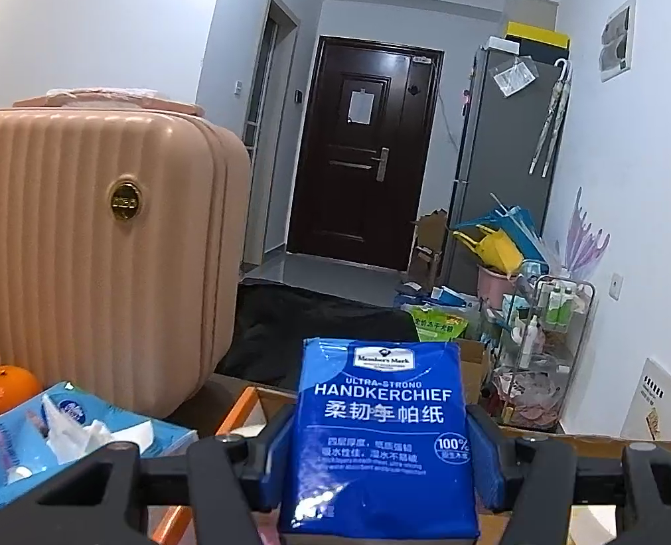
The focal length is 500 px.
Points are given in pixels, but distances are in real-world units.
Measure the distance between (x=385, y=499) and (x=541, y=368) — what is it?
1.980 m

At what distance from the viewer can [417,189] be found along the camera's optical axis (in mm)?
4566

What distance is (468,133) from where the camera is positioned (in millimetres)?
2745

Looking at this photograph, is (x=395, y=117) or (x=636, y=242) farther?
(x=395, y=117)

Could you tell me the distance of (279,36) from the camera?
3.711 m

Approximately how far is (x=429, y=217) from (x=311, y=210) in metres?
1.182

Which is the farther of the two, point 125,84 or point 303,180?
point 303,180

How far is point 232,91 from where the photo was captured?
293.3cm

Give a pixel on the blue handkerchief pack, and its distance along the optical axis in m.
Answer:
[383,435], 0.127 m

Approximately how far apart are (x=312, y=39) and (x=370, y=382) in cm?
472.9

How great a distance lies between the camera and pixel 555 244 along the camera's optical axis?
95.85 inches

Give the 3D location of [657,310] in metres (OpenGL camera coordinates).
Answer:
(0.950, -0.105, -1.249)

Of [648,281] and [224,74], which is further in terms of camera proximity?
[224,74]

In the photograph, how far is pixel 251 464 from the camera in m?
0.102

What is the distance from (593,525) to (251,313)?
1.093 m

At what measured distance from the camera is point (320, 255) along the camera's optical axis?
4.860 m

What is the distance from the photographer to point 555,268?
209.0 centimetres

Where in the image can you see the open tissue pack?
[75,449]

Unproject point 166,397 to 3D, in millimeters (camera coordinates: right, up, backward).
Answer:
(-128, -91, -348)

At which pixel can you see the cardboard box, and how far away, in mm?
[247, 415], 291 mm
